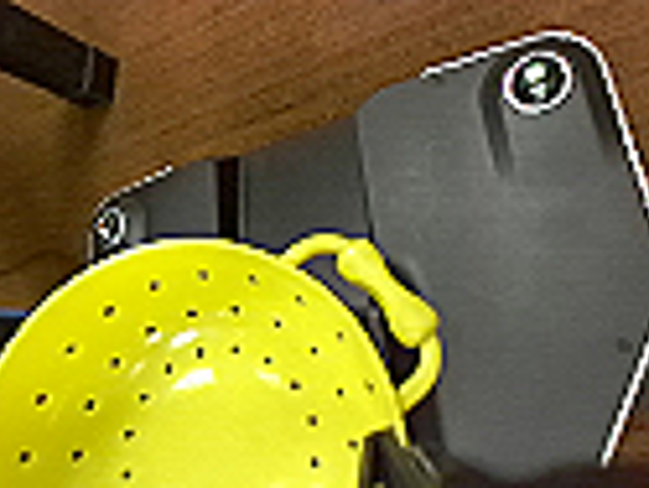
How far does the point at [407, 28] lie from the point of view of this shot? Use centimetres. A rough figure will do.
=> Roughly 73 centimetres
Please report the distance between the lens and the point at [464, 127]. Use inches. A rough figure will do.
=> Roughly 17 inches
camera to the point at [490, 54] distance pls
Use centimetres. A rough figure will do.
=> Roughly 44 centimetres
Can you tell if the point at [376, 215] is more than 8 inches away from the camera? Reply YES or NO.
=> YES
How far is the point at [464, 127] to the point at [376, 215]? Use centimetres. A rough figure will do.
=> Roughly 12 centimetres
